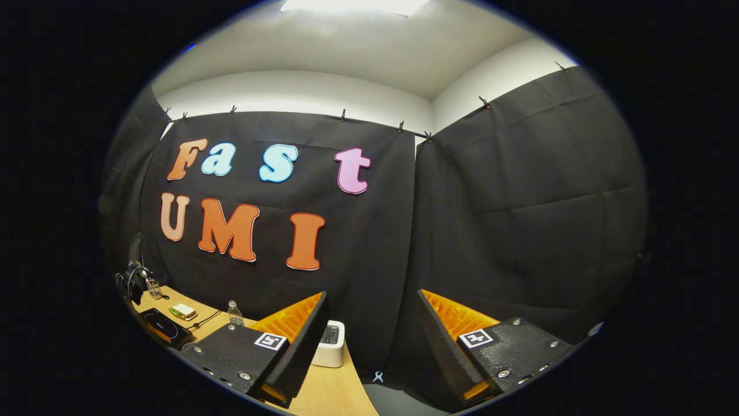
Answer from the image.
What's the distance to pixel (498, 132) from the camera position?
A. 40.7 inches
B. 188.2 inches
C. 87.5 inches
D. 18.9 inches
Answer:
D
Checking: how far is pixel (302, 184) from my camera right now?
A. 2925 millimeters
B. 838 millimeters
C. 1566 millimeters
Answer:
B
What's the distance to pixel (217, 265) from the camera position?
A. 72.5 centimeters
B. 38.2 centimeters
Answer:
A
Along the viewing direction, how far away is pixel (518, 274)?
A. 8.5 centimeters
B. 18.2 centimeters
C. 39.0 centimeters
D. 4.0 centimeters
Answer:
C
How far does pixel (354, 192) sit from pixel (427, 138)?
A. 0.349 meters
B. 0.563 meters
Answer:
B
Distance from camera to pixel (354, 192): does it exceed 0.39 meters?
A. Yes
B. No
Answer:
A
